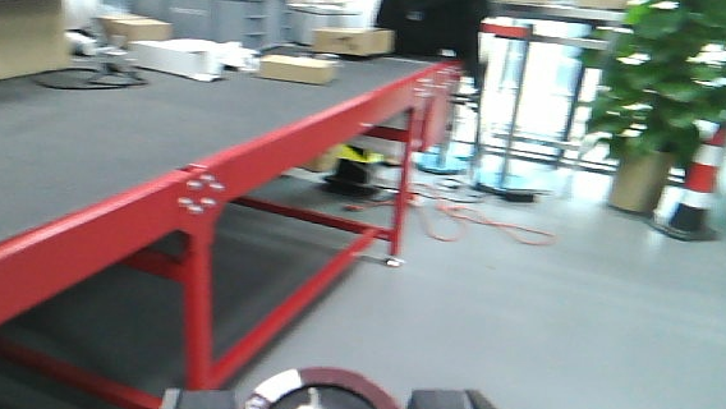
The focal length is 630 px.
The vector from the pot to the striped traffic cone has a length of 0.8 feet.
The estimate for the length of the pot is 1.0 feet.
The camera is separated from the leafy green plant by 9.0 feet.
